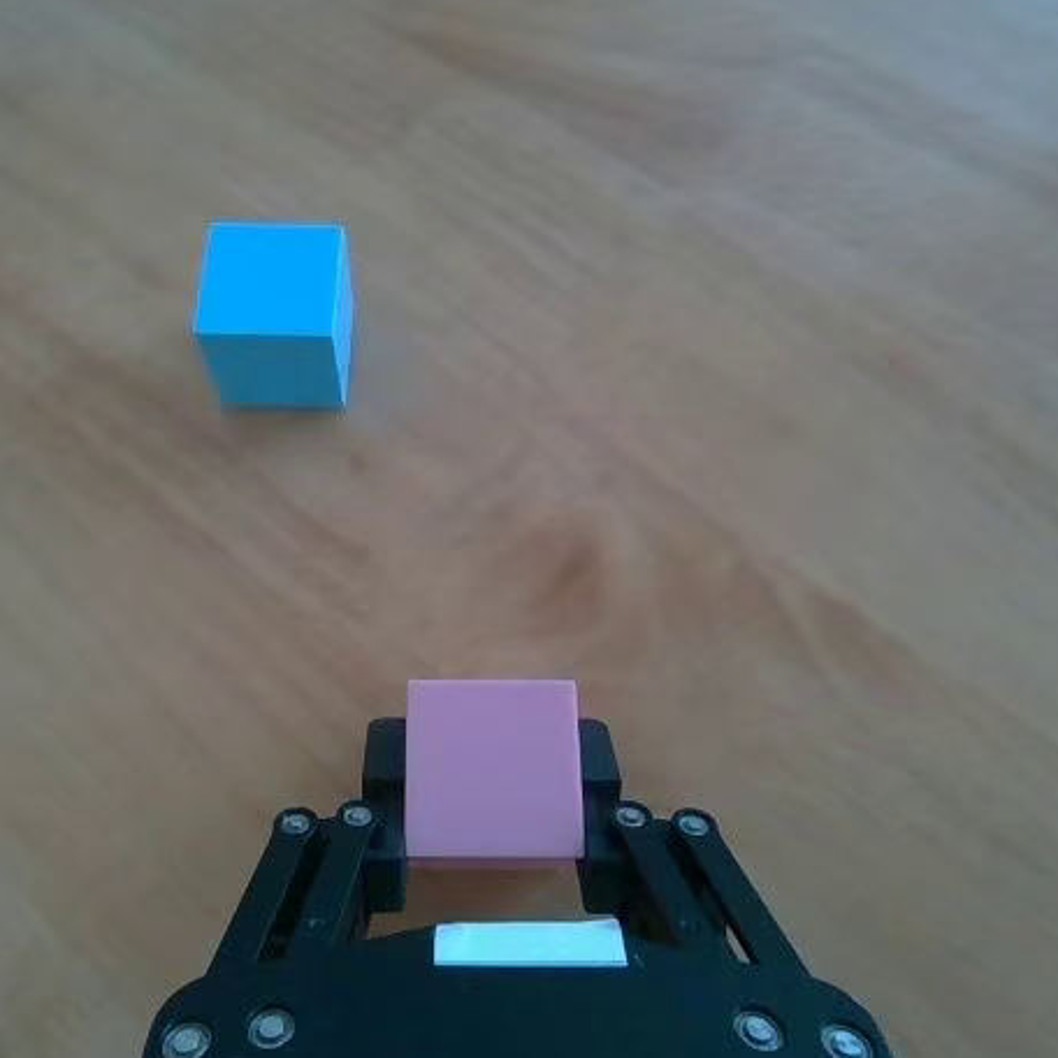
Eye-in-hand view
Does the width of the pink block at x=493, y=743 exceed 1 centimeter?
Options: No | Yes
Yes

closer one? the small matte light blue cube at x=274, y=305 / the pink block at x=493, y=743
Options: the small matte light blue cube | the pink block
the pink block

